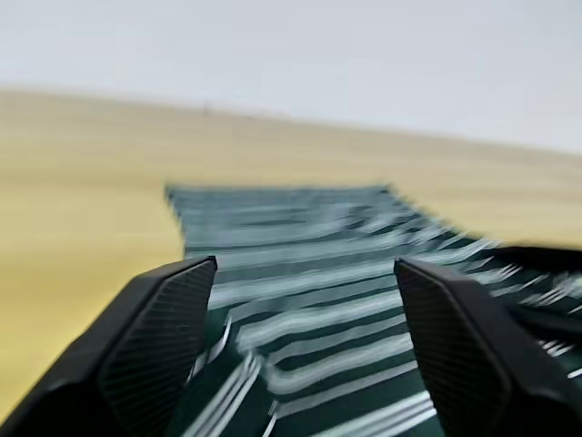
### For this image, determine the depth of pixel x=337, y=274. (in millimeters) Digits only.
230

### Could you check which is nearer to the camera, pixel x=404, y=262 or pixel x=138, y=40?
pixel x=404, y=262

### How far off is pixel x=58, y=81 from whoever took this picture, in millimeters? Digits only.
491

### How far off is pixel x=20, y=389 from whoever took this picture, in millimeters? Digits only.
129

### Work out how far pixel x=70, y=83 is from the camera's viewpoint. (in millimeters) Digits only.
497

### Report the depth value at pixel x=526, y=78. (in millimeters) Digits only.
672

